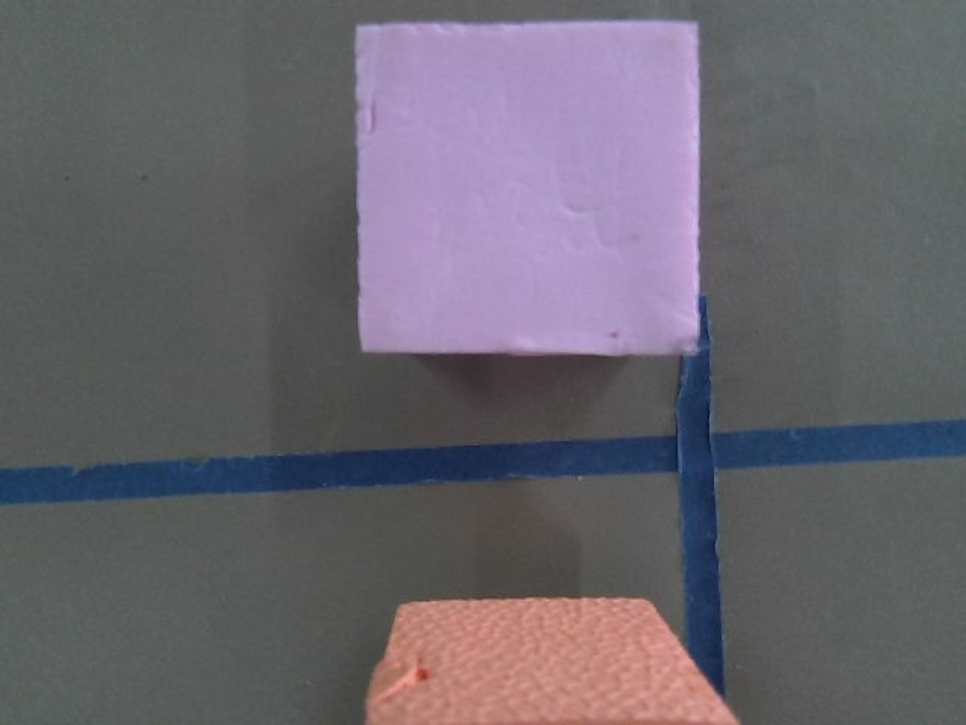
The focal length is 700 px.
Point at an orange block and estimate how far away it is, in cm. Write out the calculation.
Location: (544, 665)
Edge pixels: (379, 661), (695, 661)
Apparent size = 695 - 379 = 316 px
Actual size ~ 5.7 cm
Depth = focal length * actual size / apparent size = 700 * 5.7 / 316 = 12.6 cm
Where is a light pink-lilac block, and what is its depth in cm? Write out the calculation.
Location: (530, 191)
Edge pixels: (356, 188), (699, 188)
Apparent size = 699 - 356 = 343 px
Actual size ~ 6.2 cm
Depth = focal length * actual size / apparent size = 700 * 6.2 / 343 = 12.7 cm
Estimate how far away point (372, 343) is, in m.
0.13
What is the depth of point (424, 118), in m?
0.13
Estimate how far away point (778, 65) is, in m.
0.18
